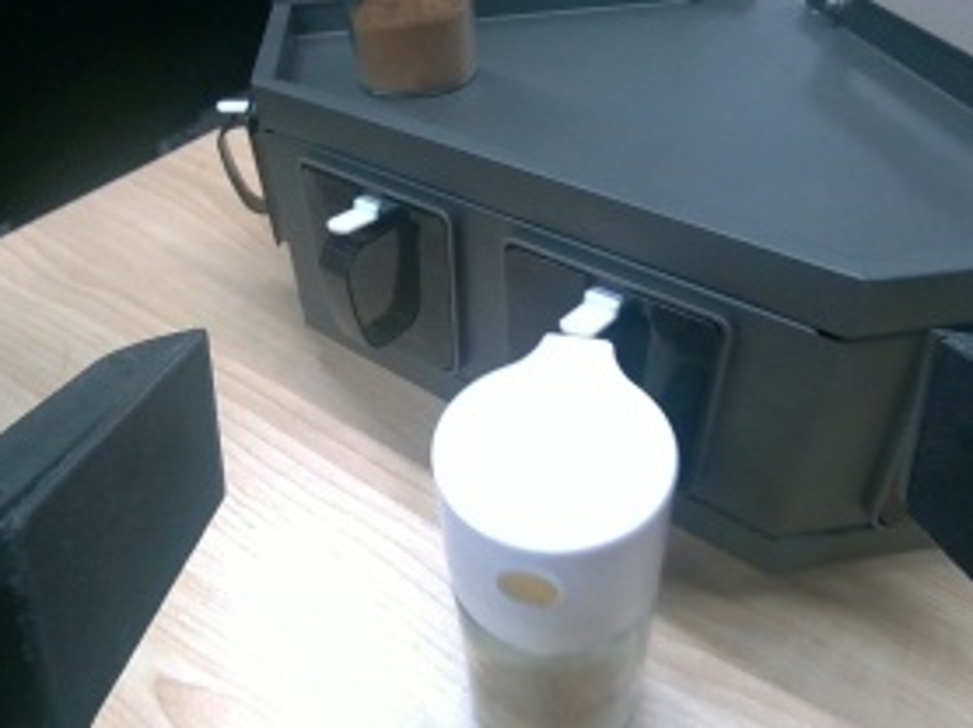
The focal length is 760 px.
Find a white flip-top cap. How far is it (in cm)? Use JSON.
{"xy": [551, 442], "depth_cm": 19.9}
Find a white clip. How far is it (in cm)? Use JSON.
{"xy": [582, 323], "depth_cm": 25.1}
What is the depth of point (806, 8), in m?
0.457
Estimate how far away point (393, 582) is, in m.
0.321
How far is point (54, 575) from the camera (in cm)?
6.3
